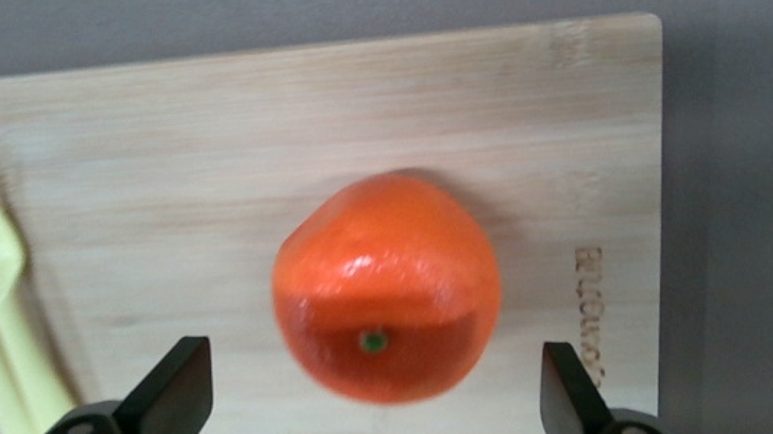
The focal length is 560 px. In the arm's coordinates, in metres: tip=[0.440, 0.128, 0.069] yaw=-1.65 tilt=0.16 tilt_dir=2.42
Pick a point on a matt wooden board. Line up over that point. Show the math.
Matt wooden board: pixel (236, 169)
Where the gripper would land: (381, 359)
Offset right in the image ≈ -0.063 m
Offset up in the image ≈ 0.047 m
Image right, in the arm's axes = (cos(yaw), sin(yaw)) = (cos(-1.65), sin(-1.65)) = (-0.079, -0.997)
Image up, in the arm's axes = (-sin(yaw), cos(yaw)) = (0.997, -0.079)
Move = offset right × image right + offset up × image up = -0.063 × (-0.079, -0.997) + 0.047 × (0.997, -0.079) = (0.052, 0.059) m
Goal = tip + move = (0.440, 0.128) + (0.052, 0.059) = (0.492, 0.187) m
Distance to move = √(0.052² + 0.059²) = 0.079 m
Already lined up (within 0.02 m)? 0.079 ≥ 0.02, so no
